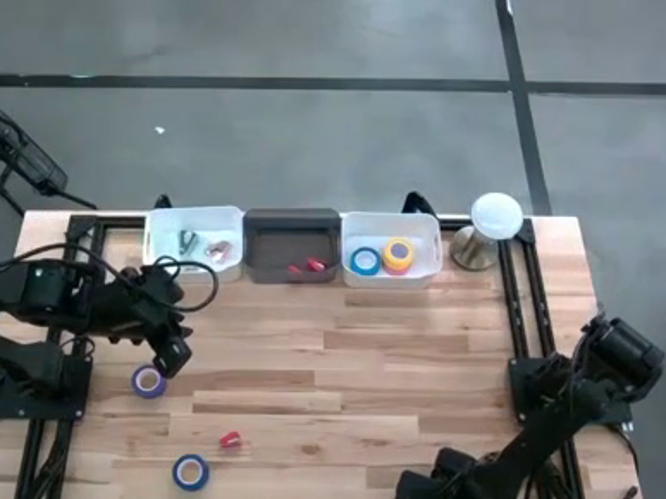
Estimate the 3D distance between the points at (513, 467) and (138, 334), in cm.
52.2
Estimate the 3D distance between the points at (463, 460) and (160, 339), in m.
0.530
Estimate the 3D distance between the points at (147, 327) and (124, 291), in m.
0.133
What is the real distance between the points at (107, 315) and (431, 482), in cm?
55.0
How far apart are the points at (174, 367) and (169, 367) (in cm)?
0.7
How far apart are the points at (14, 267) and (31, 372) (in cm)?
29.2
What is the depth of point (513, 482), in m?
0.693
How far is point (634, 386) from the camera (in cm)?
66.0
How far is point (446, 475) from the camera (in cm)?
91.2
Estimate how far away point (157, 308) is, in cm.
67.1
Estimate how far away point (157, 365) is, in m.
0.754
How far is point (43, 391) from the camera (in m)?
0.916
